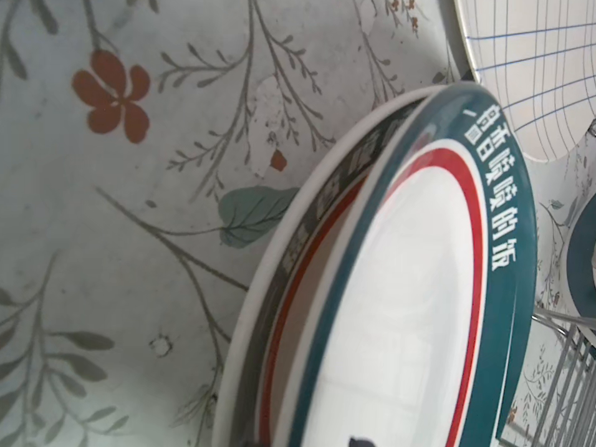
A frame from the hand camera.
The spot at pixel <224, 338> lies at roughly 129 millimetres from the camera.
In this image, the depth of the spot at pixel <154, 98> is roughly 105 millimetres.
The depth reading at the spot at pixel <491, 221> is 187 millimetres.
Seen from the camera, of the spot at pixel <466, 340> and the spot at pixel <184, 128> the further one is the spot at pixel <466, 340>.
